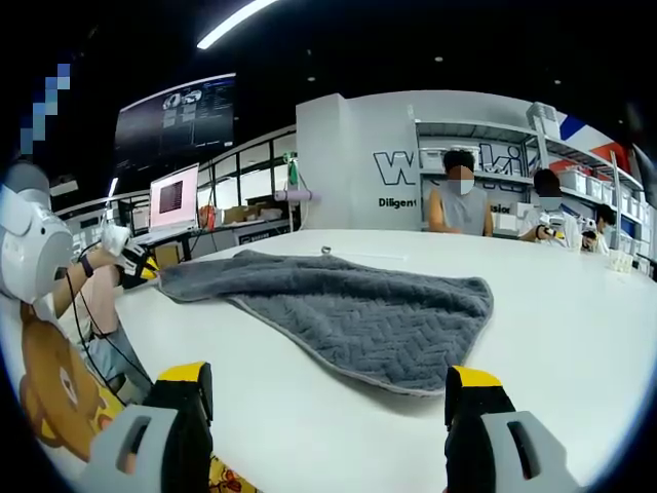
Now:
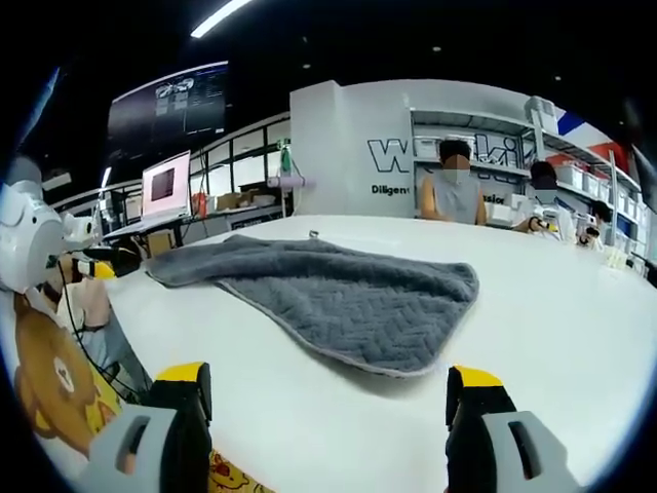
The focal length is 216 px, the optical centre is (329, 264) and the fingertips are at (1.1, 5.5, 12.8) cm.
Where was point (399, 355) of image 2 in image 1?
[421, 374]
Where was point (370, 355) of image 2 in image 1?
[393, 375]
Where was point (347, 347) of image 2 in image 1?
[370, 368]
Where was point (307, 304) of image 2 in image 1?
[325, 324]
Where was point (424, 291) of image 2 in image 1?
[440, 307]
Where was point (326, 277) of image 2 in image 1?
[342, 295]
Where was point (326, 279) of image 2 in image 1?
[343, 297]
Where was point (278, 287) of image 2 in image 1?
[294, 305]
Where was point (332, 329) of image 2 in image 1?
[353, 349]
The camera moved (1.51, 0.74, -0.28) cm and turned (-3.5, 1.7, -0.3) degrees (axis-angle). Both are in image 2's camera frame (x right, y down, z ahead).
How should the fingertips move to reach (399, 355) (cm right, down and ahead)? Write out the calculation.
Match in image 1: (421, 374)
Lens distortion: too large to triangulate
Depth ≈ 17.4 cm
Right of the camera ≈ 6.2 cm
Down from the camera ≈ 8.1 cm
Offset = (right, down, depth) - fingertips = (6.2, 8.1, 17.4) - (1.1, 5.5, 12.8) = (5.1, 2.6, 4.6) cm
Is that point where the fingertips would close? no
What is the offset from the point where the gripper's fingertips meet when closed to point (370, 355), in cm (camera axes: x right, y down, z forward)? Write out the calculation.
Match in image 1: (393, 375)
Lens distortion: too large to triangulate
Depth ≈ 17.9 cm
Right of the camera ≈ 3.6 cm
Down from the camera ≈ 8.2 cm
Offset = (right, down, depth) - fingertips = (3.6, 8.2, 17.9) - (1.1, 5.5, 12.8) = (2.5, 2.7, 5.1) cm
Is that point where the fingertips would close? no
